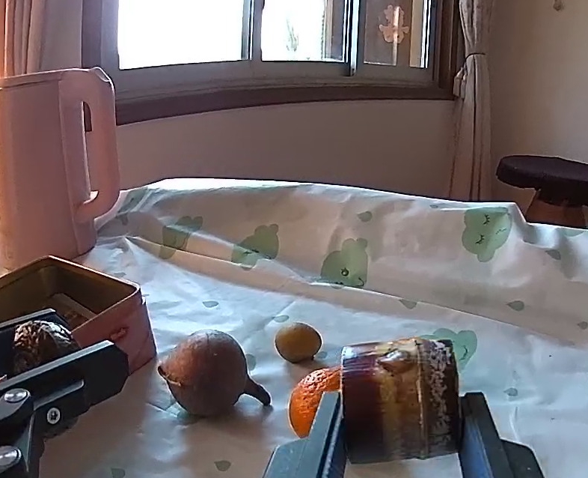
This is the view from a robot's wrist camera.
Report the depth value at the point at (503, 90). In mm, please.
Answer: 2270
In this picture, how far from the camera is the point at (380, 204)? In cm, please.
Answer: 41.9
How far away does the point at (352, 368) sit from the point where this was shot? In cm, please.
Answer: 11.1
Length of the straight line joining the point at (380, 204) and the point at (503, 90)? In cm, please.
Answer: 227.9
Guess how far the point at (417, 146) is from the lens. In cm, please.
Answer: 211.4
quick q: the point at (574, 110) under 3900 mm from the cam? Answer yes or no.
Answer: yes
